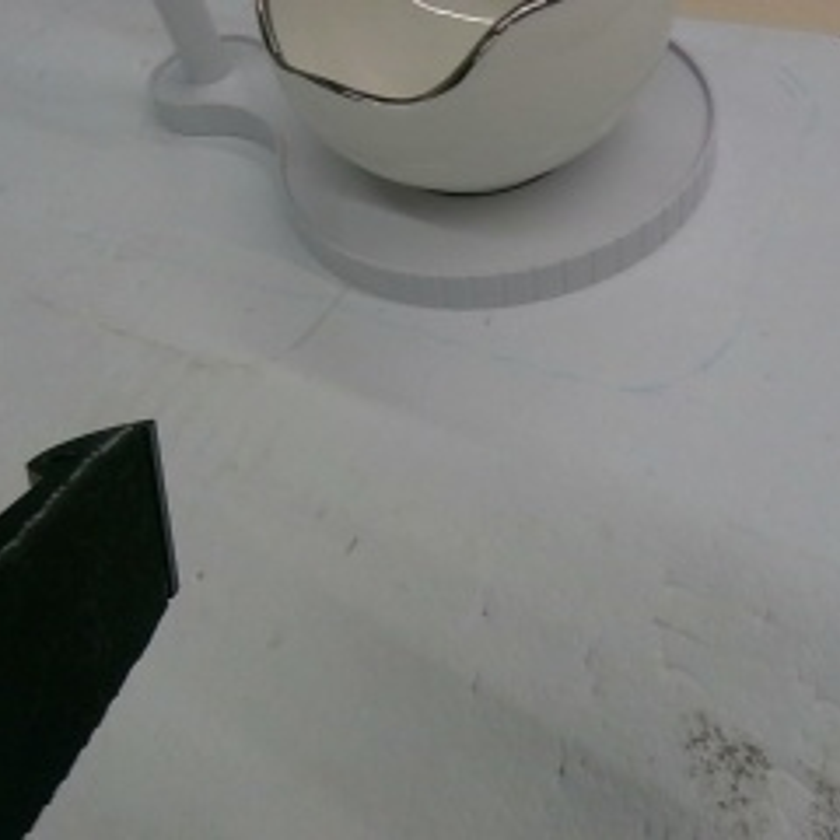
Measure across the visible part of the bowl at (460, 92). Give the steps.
Actual size ≈ 10.8 cm
Opposite edges: (288, 96), (635, 96)
Size in pixels = 635 - 288 = 347 px
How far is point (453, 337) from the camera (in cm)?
25.4
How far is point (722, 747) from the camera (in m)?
0.17
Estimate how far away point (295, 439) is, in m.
0.24
